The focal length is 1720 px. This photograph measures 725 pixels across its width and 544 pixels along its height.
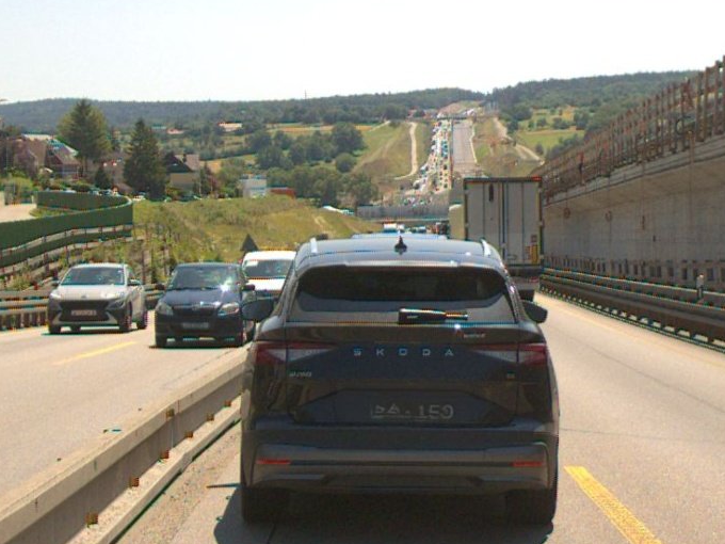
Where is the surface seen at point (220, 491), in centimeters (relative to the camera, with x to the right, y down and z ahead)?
(-94, 138, 1143)

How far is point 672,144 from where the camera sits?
51111 mm

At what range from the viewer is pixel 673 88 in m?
49.9

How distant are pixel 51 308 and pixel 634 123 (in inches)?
856

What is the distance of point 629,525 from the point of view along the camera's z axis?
9.84 metres

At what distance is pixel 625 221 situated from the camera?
7152cm

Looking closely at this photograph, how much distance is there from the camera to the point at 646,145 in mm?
56492

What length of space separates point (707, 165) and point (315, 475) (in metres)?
39.7

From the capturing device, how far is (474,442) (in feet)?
29.1

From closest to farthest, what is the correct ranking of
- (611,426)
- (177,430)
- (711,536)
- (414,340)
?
(414,340), (711,536), (177,430), (611,426)

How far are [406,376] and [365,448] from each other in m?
0.41

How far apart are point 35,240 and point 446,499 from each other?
44.1 metres

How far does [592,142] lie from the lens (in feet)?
238

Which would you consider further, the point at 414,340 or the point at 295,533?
the point at 295,533

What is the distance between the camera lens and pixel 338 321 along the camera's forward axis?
8.95m

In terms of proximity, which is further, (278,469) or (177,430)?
(177,430)

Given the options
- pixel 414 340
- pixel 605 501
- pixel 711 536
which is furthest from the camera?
pixel 605 501

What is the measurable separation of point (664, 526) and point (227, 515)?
258cm

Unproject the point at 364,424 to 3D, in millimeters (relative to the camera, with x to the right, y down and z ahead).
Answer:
(10, 746, 8876)

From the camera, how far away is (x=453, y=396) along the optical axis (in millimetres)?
8944

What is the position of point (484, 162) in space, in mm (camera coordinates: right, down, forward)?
(4001, -3391, 56032)

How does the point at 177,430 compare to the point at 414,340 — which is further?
the point at 177,430

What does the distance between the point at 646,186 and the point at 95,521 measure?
5296 centimetres
